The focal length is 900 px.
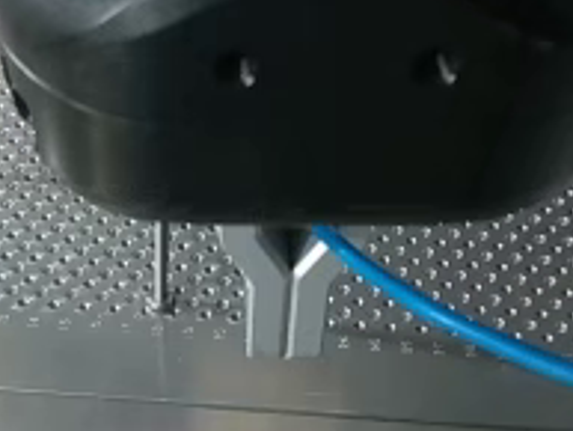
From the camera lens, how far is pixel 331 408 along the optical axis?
1.766 feet

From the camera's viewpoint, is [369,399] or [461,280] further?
[461,280]

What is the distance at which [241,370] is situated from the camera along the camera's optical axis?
553 mm

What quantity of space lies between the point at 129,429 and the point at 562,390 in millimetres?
265

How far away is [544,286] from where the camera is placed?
2.058ft

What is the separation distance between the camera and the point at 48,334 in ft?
1.83

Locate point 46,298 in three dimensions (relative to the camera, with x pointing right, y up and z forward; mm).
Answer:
(-158, -54, 580)

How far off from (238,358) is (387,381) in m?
0.09

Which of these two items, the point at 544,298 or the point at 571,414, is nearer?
the point at 571,414

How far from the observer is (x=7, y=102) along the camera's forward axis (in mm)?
723

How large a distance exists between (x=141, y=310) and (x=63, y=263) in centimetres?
6.8

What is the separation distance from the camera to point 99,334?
563 mm

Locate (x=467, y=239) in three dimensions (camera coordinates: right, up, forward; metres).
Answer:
(0.128, -0.017, 0.655)

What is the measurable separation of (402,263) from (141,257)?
0.18 meters

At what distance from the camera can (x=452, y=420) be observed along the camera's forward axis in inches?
21.30

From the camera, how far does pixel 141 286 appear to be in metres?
0.59

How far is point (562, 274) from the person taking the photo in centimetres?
63.7

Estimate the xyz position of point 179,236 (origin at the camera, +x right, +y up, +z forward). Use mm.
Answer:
(-75, -14, 632)

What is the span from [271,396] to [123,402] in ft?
0.29

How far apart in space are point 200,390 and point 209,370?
0.054ft
